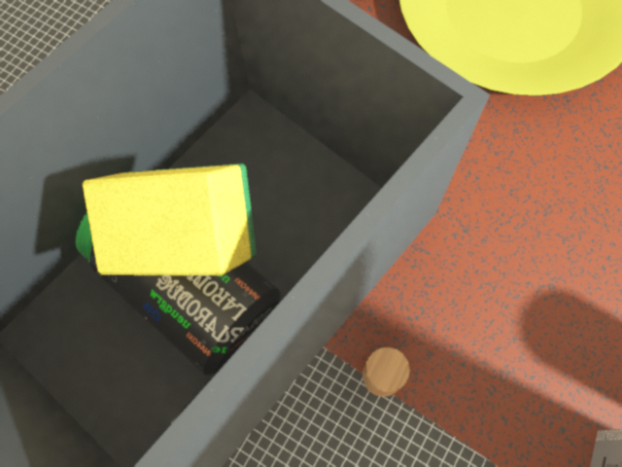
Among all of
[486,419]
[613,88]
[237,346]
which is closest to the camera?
[237,346]

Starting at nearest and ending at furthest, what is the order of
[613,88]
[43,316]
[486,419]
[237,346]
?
1. [237,346]
2. [486,419]
3. [43,316]
4. [613,88]

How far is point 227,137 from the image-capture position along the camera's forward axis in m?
0.50

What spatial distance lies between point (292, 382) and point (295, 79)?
22.0cm

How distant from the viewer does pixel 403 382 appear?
0.39 meters

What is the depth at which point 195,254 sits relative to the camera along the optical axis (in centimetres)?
32.1

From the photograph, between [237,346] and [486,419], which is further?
[486,419]

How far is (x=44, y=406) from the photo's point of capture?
1.291 ft

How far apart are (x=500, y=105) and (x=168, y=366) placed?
341 mm

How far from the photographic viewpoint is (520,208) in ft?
1.55

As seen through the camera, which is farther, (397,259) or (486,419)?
(397,259)

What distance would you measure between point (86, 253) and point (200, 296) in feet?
0.32

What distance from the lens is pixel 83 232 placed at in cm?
40.4

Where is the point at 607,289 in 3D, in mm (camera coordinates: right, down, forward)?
(223, 42, 449)

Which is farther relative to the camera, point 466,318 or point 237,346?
point 466,318

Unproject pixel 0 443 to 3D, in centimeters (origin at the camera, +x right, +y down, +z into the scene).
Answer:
(-15.0, 10.1, 28.9)

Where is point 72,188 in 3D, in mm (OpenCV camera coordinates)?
(-162, -31, 405)

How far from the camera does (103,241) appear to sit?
343 mm

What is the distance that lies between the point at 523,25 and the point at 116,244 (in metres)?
0.40

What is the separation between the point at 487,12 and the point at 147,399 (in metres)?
0.43

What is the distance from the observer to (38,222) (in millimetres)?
399

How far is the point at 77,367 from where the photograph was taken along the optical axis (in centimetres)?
43.6

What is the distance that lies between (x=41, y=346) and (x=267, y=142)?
0.23 m
